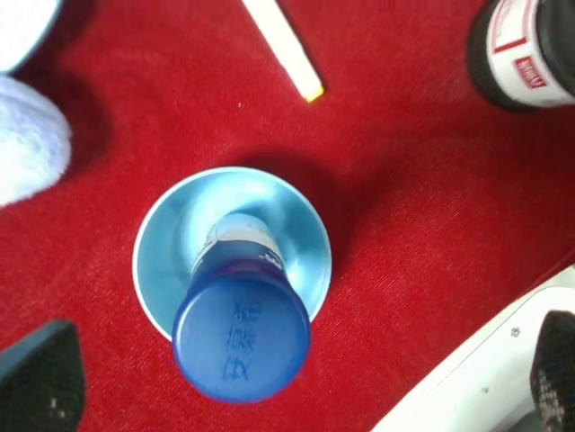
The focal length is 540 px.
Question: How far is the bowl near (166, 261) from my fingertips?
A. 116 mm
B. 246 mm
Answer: B

